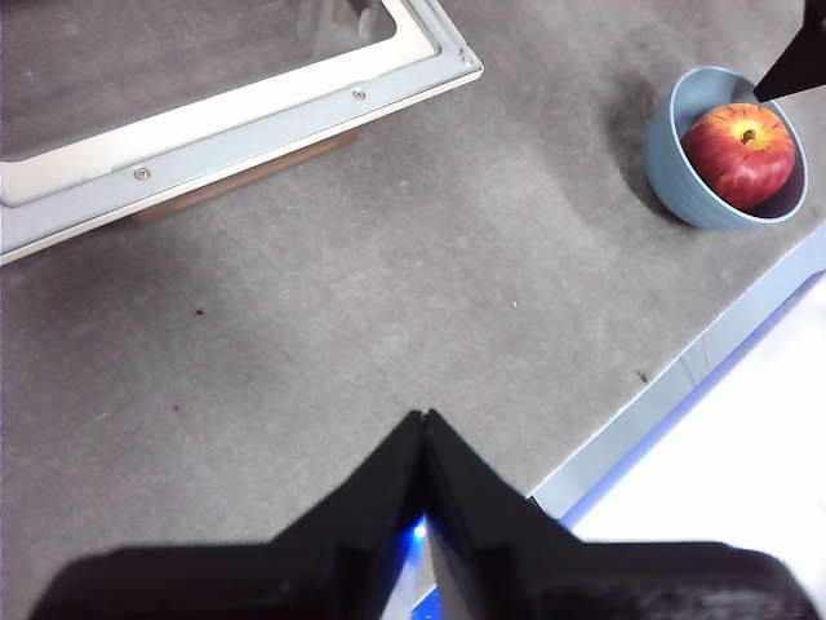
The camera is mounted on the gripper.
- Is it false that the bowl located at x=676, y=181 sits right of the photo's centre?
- No
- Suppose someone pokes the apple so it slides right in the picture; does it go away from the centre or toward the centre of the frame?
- Away from the centre
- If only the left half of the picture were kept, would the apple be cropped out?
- Yes
